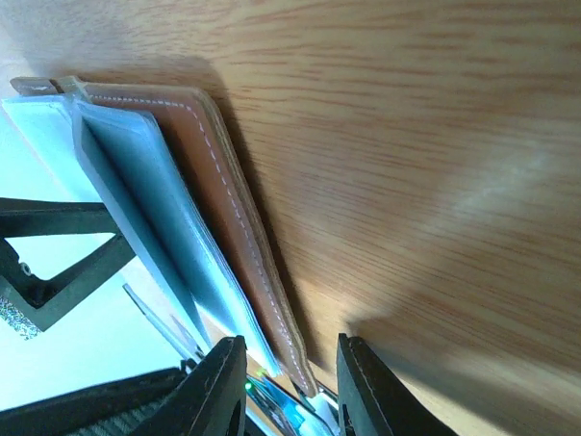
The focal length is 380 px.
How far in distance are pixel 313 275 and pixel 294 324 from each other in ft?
0.074

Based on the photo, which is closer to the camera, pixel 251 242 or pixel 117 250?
pixel 251 242

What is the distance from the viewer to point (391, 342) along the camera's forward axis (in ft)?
0.264

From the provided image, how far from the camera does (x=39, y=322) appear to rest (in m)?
0.156

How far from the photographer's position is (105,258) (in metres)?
0.155

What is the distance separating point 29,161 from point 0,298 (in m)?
0.440

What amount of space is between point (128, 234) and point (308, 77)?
0.091m

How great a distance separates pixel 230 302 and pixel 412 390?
5.3 cm

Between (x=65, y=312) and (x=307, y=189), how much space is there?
0.141 m

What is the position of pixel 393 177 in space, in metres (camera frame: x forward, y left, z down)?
(0.052, -0.014, -0.006)

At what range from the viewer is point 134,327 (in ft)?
2.298

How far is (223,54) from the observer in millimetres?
63

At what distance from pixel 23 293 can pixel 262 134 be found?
0.138 m

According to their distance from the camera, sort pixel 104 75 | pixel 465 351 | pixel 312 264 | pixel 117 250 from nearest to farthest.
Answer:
pixel 465 351 < pixel 312 264 < pixel 104 75 < pixel 117 250

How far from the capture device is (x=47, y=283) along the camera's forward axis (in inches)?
6.48

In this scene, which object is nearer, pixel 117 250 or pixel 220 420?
pixel 220 420

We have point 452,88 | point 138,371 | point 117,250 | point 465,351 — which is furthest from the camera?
point 138,371

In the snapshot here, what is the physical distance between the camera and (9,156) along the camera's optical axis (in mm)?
483

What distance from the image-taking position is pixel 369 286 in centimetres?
7.3

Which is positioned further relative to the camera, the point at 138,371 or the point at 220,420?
the point at 138,371

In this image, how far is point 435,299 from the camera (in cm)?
6.1

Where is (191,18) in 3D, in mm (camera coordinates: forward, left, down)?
(63, 16, -33)

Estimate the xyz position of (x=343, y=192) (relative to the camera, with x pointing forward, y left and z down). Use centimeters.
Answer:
(6.2, -0.9, -0.4)
